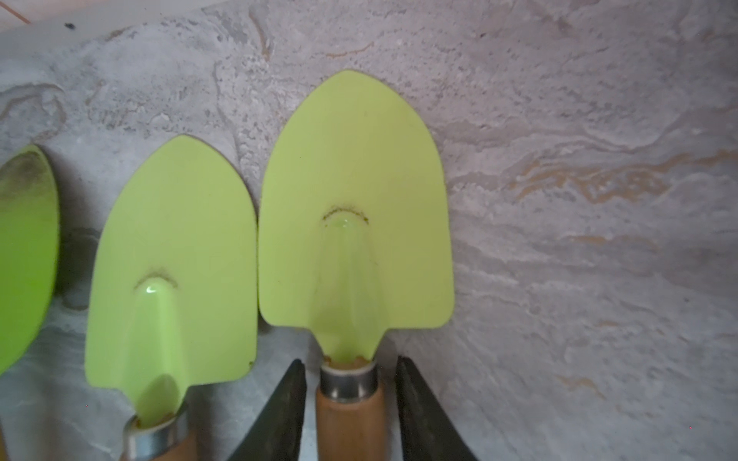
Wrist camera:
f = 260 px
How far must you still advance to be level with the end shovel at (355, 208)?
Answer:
21 mm more.
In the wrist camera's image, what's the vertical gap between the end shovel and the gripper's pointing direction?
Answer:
Go 53 mm up.
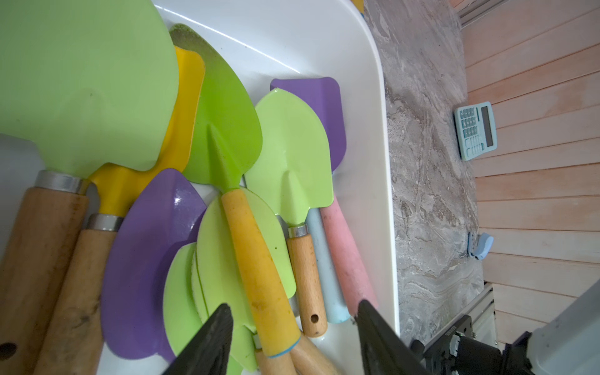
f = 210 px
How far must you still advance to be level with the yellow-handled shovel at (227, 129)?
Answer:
95 mm more.
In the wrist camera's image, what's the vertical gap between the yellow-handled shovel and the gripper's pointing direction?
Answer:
Go 56 mm up.
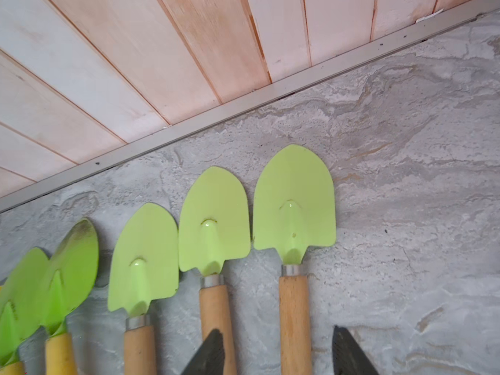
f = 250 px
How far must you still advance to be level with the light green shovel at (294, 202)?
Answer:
124 mm more.
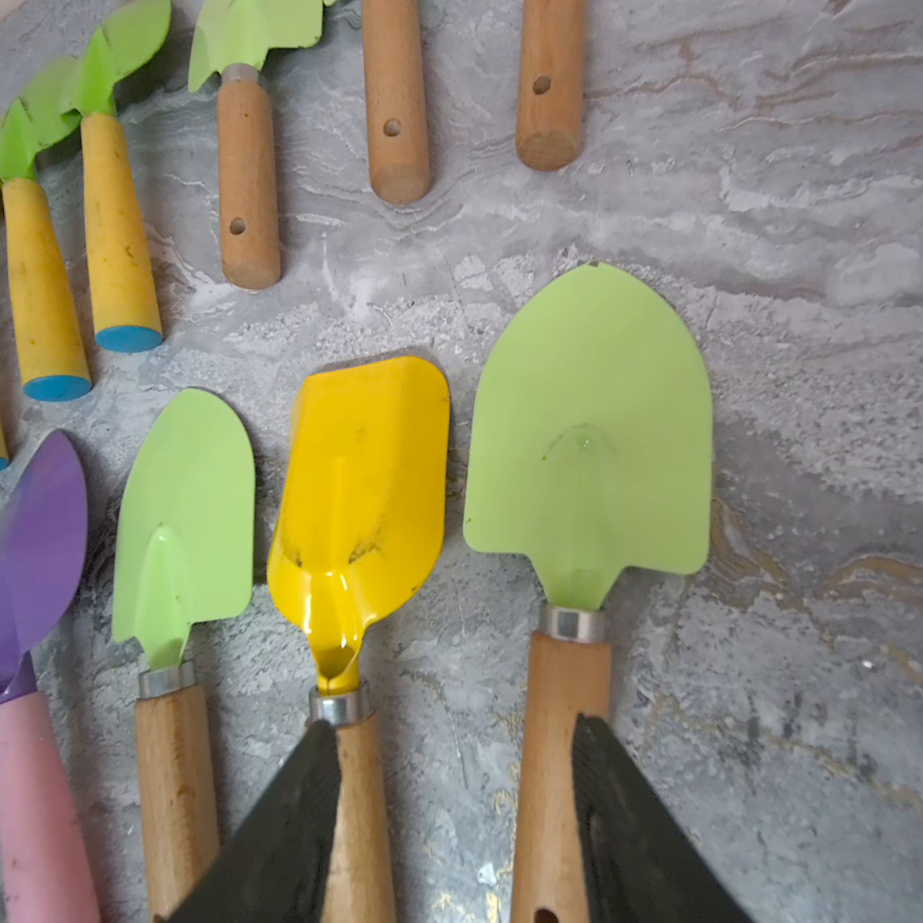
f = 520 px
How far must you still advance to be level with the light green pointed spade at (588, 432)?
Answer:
80 mm more.
